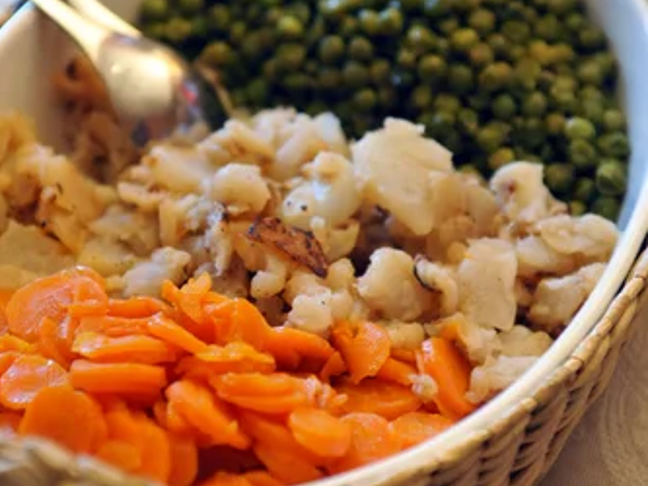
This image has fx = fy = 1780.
Width-wise, the cauliflower floret at 401,172 comes in at 29 mm.
From the viewpoint of this photo, the pile of sliced carrots at 189,381 is 484 mm away.
Tip to tip, the orange carrot slice at 123,348 measures about 29 mm.
